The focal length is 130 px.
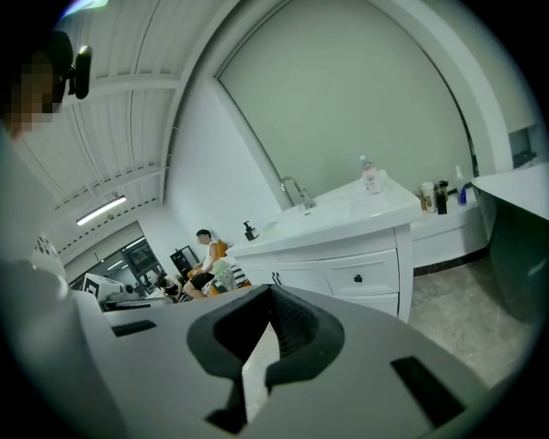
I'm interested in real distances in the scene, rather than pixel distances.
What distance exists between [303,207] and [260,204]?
44.2cm

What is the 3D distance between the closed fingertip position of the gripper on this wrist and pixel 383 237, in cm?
40.7

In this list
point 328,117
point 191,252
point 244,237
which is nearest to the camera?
point 328,117

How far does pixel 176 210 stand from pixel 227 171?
104.32 inches

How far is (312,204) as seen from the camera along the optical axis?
851 millimetres

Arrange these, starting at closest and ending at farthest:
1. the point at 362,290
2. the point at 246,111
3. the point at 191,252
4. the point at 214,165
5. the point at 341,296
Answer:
1. the point at 362,290
2. the point at 341,296
3. the point at 246,111
4. the point at 214,165
5. the point at 191,252

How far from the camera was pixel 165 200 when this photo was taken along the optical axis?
10.896 ft

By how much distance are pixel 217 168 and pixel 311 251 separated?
1330mm

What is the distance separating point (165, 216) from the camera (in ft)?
11.069

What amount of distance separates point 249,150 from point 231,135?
0.267m

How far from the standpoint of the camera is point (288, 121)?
894 millimetres

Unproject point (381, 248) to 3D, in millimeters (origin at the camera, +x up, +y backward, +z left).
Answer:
(-87, -339, -346)

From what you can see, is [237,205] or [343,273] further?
[237,205]

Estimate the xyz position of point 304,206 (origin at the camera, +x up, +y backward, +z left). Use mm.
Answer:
(102, -875, -221)

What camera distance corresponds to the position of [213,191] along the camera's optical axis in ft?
5.091

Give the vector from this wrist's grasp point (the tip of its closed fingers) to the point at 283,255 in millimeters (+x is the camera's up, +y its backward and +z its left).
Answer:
(-114, -498, -58)

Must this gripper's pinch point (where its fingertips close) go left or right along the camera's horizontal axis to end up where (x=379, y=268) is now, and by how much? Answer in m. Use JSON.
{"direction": "right", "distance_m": 0.383}

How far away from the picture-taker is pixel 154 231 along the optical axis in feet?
10.102

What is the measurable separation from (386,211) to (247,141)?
1.123 m

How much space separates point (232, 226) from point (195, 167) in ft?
3.293

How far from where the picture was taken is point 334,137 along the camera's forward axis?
2.596 ft

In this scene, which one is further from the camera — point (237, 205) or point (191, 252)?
point (191, 252)

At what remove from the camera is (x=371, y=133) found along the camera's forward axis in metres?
0.645

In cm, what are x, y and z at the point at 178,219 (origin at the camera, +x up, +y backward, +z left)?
(2.8, -309.6, 257.4)

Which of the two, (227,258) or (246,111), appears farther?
(227,258)

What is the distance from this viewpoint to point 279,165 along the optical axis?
112.6cm

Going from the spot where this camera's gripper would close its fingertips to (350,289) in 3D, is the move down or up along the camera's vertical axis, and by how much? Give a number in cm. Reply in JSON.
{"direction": "down", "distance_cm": 24.1}
